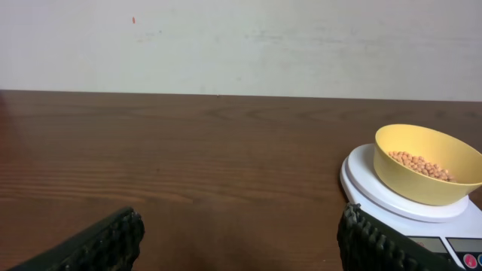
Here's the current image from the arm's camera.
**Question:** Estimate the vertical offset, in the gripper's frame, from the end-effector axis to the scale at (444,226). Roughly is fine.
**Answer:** Down: 0.14 m.

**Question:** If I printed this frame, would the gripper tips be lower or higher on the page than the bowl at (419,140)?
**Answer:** Lower.

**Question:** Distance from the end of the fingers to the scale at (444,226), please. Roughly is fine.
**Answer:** Approximately 0.30 m.

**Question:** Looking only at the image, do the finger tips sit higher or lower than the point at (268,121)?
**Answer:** Lower.

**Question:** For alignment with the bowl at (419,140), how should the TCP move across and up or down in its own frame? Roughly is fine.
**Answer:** Right: 0.25 m and down: 0.08 m.

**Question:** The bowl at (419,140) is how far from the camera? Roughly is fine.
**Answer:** Approximately 0.34 m.

